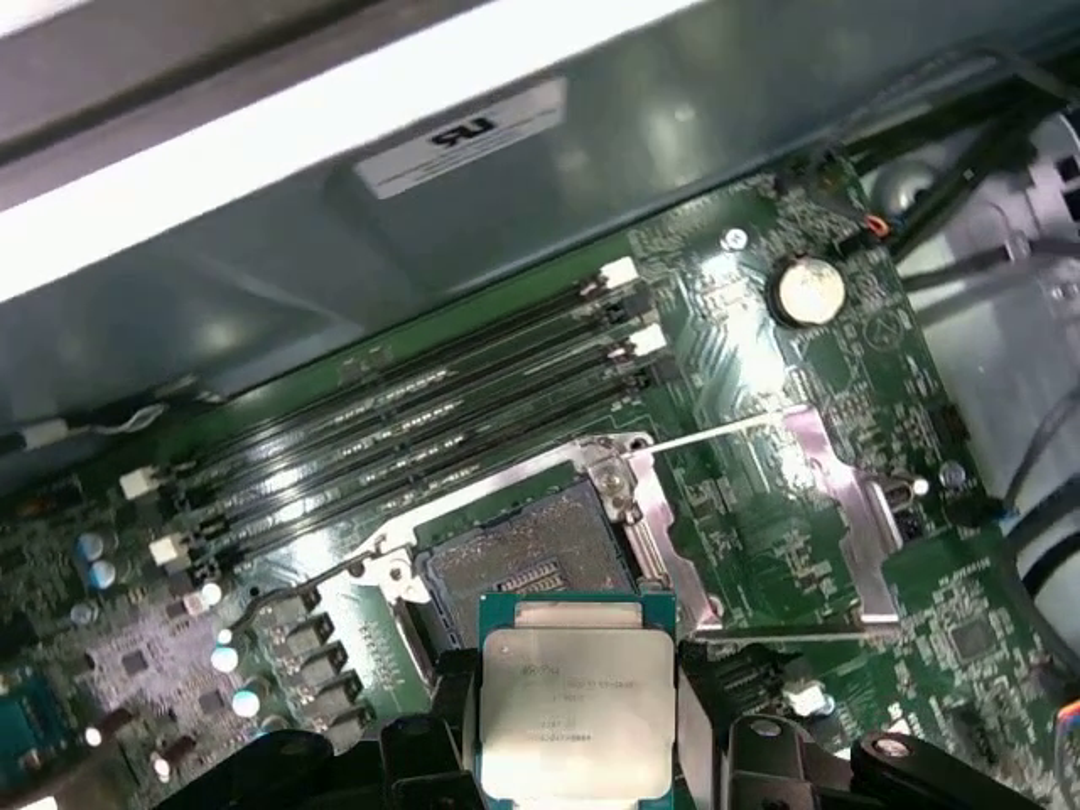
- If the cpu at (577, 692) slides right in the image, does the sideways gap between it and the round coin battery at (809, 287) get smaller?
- yes
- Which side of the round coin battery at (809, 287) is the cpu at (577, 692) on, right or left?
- left
